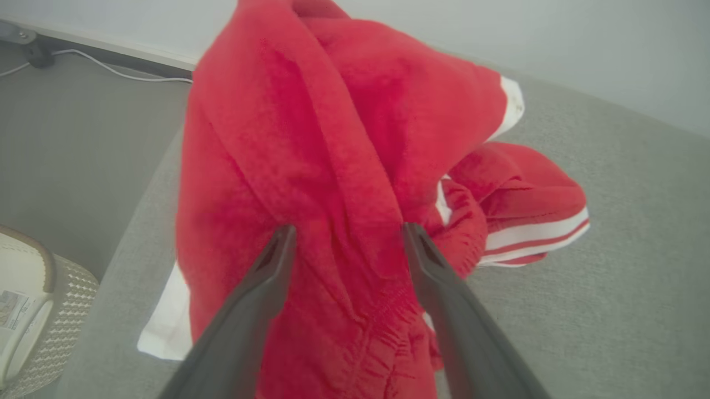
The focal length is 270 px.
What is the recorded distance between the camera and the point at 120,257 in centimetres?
17.1

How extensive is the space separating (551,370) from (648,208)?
20.3 cm

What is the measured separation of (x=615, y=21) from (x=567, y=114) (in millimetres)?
213

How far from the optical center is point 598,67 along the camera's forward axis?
409mm

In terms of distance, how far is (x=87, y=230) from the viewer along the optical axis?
540 mm

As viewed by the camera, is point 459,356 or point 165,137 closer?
point 459,356

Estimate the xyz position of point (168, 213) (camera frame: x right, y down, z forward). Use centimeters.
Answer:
(-12.4, -0.1, 17.9)

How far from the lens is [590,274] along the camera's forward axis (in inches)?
8.21

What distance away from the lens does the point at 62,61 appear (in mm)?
667

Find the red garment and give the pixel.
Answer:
[332,138]

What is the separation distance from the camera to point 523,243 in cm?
14.5

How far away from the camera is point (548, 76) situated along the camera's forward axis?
1.445ft

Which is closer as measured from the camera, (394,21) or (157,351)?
(157,351)

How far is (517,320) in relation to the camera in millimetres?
184

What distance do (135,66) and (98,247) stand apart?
0.45 metres

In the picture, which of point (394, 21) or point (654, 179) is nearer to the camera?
point (654, 179)

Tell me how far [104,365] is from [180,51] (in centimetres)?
64.8

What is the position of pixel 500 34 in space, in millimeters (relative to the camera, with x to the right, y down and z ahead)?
(219, -275, 400)
